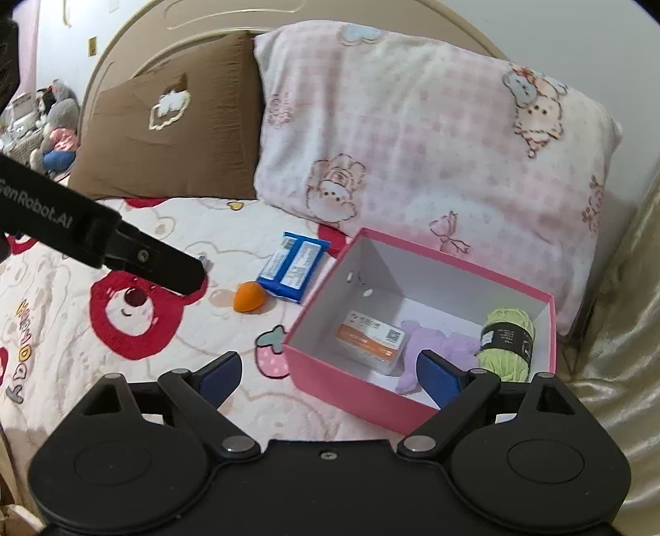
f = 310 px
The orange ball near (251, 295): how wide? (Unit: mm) 47 mm
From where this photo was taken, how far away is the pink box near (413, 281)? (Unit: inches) 16.7 in
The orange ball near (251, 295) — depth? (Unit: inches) 16.8 in
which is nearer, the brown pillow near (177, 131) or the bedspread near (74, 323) the bedspread
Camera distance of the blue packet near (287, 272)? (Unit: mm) 464 mm
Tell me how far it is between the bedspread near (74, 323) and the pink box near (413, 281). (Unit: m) 0.563 m
